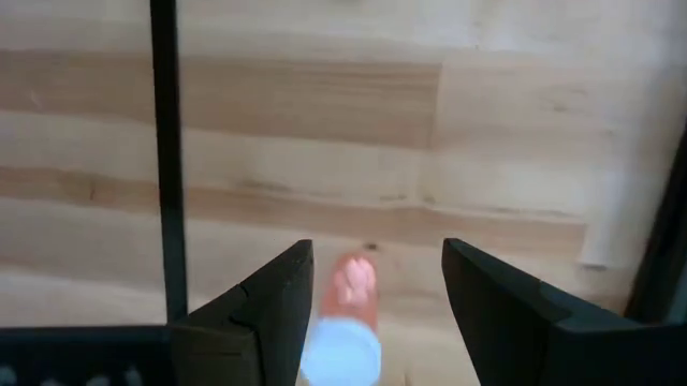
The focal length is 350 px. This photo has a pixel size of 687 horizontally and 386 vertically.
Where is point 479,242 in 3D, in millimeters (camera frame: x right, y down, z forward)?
(62, 23, 166)

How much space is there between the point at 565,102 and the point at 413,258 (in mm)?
96

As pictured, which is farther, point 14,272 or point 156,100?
point 14,272

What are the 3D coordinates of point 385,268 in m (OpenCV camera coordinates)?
(0.017, 0.037, 0.173)

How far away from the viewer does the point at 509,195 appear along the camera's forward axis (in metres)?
0.159

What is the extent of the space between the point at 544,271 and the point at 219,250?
0.525 feet

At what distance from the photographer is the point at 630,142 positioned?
14.6 cm

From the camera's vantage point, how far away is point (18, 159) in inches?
6.71

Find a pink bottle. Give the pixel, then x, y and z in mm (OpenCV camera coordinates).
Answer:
(346, 311), at (-2, 42, 126)

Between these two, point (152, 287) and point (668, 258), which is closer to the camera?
point (668, 258)

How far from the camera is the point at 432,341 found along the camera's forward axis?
0.182 m

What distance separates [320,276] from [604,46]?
0.524ft

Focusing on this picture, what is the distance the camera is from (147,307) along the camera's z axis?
188mm

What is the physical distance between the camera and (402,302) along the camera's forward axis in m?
0.177

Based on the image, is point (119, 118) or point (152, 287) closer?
point (119, 118)

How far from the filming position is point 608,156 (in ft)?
0.487

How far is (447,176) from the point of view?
159 mm

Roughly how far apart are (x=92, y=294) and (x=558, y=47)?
258mm
